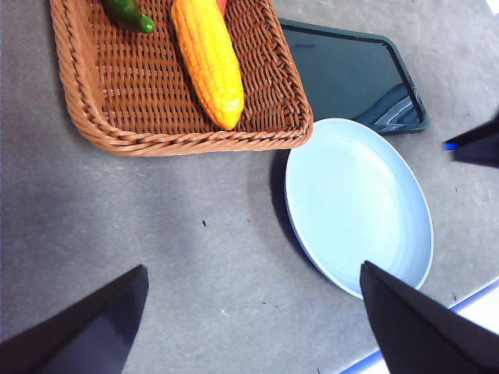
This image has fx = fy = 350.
In metres, how far is the corn from the fingertips along x, y and z, given camera axes x forward, y right, z down? Positive values mean it lies in that axis's positive direction from the fingertips.
Answer: (0.183, -0.041, -0.141)
The camera defines the axes x forward, y right, z down. What's the position of the green pepper relative to it in metres?
Answer: (0.289, -0.102, -0.143)
